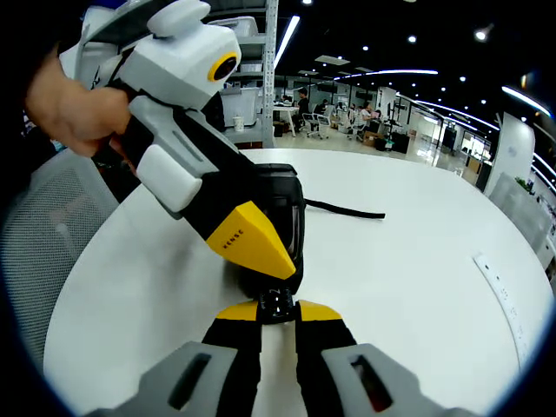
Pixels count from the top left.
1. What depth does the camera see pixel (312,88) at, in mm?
4757 millimeters
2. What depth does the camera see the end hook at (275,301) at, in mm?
113 millimeters
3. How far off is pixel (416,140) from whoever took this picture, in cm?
380.8 centimeters
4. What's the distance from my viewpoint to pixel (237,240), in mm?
91 millimeters
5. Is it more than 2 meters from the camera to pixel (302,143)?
yes
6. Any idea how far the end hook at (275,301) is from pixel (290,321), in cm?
1.7 centimeters
